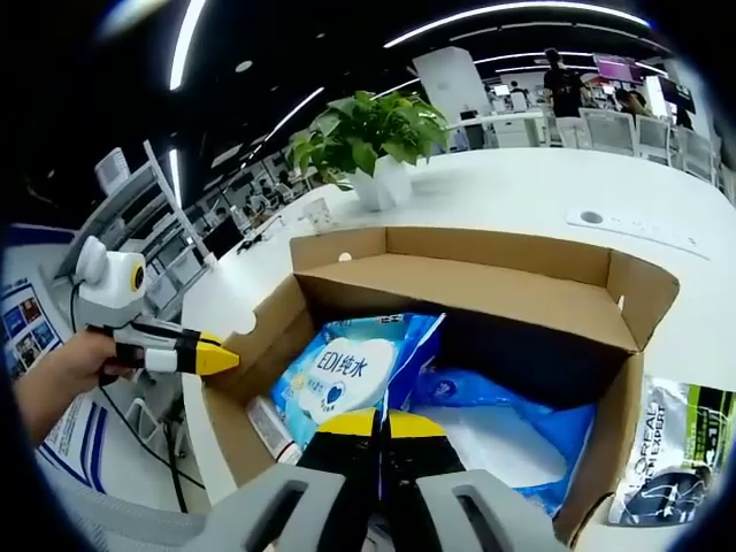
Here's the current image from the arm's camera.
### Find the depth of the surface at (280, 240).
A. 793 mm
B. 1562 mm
A. 793 mm

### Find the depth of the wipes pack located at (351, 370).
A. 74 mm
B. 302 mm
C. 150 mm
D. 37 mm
C. 150 mm

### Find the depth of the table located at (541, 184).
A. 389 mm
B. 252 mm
A. 389 mm

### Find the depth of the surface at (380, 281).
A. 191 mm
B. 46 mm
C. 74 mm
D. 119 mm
A. 191 mm

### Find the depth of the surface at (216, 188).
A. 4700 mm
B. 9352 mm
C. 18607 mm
A. 4700 mm

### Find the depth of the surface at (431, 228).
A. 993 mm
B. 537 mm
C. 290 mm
C. 290 mm

